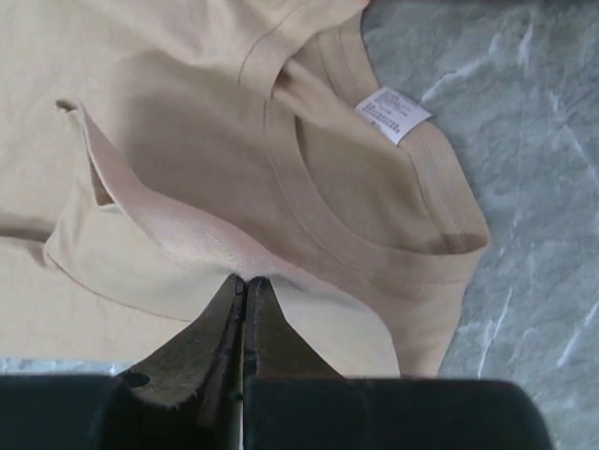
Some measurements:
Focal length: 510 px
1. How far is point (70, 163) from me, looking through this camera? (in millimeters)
294 mm
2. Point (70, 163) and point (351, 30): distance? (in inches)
7.1 in
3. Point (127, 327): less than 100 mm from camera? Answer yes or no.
no
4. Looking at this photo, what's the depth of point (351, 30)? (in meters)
0.275 m
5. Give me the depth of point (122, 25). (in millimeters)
277 mm
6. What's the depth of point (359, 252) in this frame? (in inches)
11.8 in
